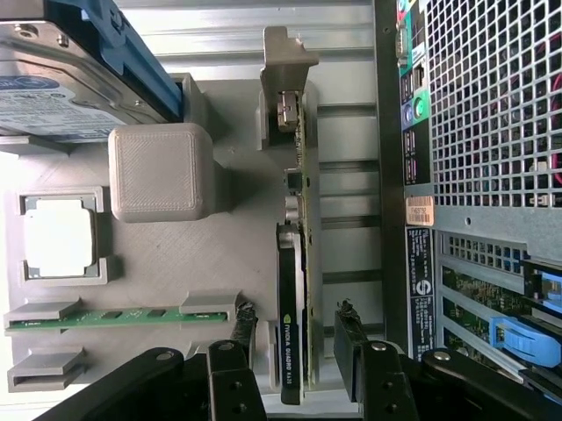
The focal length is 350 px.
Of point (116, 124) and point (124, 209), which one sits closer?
point (124, 209)

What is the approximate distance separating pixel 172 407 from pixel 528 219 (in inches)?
5.16

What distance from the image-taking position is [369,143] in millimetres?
247

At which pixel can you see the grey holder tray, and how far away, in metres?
(219,255), 0.242 metres

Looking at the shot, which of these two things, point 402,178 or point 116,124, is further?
point 402,178

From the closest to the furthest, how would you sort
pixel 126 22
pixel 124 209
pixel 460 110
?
pixel 124 209, pixel 126 22, pixel 460 110

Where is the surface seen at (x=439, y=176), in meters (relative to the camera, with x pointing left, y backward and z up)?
(-0.085, -0.184, 0.020)

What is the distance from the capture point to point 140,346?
24.2 centimetres

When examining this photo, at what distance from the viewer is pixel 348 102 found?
0.246 m

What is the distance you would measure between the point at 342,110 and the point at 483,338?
0.167 meters

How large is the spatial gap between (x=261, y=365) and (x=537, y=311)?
181mm

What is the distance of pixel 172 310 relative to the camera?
0.234m

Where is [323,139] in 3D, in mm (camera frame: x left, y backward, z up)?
(-31, -247, 53)

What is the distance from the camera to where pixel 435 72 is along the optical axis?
0.600ft

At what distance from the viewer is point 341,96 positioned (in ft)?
0.806

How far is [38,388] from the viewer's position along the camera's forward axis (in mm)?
216

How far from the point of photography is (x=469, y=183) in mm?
159

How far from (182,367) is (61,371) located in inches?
6.83

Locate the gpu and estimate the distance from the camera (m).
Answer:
(295,288), 0.167 m
